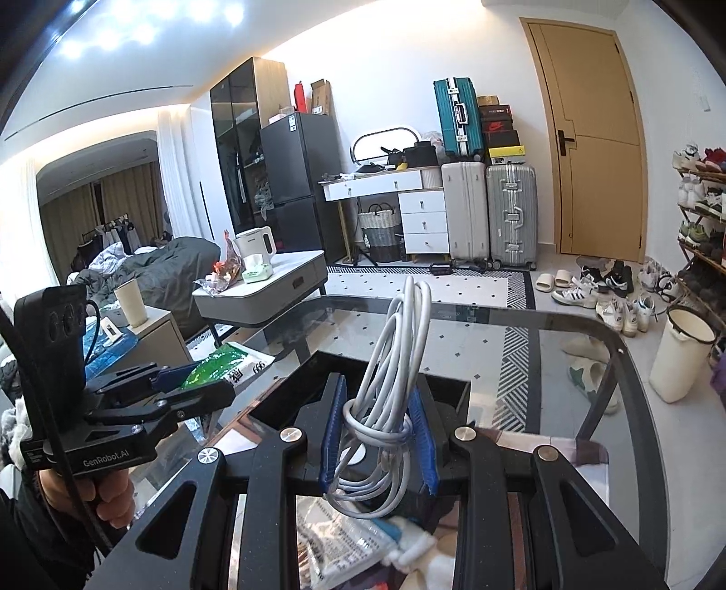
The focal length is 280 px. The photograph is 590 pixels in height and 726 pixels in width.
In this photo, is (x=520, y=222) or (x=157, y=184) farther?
(x=157, y=184)

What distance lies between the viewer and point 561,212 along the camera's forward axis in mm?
1810

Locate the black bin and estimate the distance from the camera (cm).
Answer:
(318, 377), 31.5 cm

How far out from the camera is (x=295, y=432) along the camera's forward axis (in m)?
0.08

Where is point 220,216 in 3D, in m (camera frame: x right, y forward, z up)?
(-1.911, 2.865, 1.211)

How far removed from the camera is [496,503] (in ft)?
0.17

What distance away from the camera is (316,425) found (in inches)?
3.41

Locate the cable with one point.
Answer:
(390, 400)

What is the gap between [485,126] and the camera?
1.52m

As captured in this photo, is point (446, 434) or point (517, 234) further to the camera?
point (517, 234)

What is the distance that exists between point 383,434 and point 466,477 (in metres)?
0.04

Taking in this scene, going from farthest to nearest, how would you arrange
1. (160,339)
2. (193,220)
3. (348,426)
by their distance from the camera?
(193,220)
(160,339)
(348,426)

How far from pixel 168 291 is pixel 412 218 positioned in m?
1.82

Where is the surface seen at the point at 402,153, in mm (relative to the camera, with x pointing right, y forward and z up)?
(203, 1892, 1251)

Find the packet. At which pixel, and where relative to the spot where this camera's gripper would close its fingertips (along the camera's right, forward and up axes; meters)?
(227, 363), offset (-0.107, 0.047, 0.002)

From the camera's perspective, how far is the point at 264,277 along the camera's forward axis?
118.9cm

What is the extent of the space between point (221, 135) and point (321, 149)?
1393mm

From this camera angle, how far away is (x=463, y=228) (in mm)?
1831

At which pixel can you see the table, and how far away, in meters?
(567, 363), 0.346 meters

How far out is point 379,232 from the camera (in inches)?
86.17

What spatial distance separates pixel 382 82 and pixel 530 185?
160.0 centimetres
